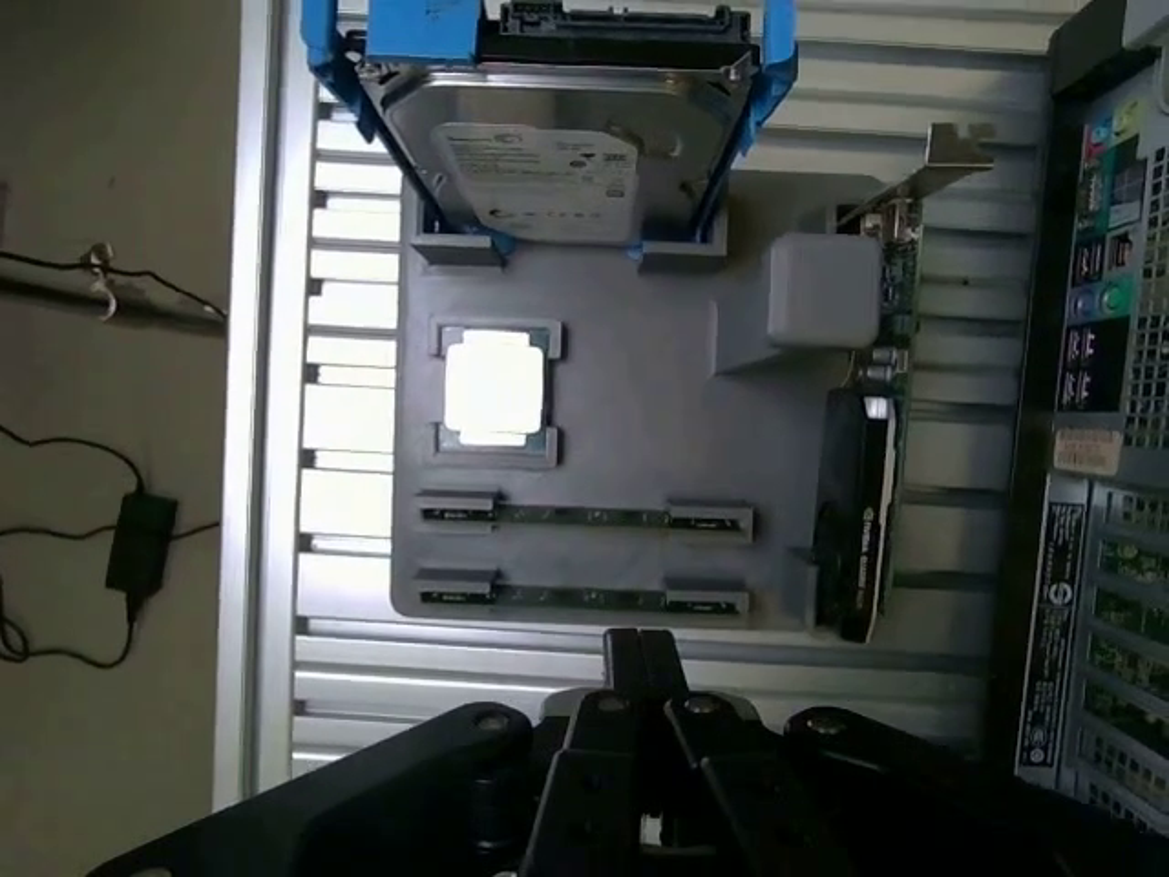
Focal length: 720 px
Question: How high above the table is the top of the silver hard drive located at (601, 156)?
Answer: Its top is 14.7cm up.

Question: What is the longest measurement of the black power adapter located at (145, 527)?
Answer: It measures roughly 21.3cm.

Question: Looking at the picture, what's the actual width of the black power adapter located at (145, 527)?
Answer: Something like 9.4cm.

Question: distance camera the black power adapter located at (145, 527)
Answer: 119.0cm, roughly.

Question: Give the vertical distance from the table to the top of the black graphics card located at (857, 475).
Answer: It reaches 7.0cm.

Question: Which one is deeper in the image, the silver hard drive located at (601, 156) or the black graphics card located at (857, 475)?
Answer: The black graphics card is further.

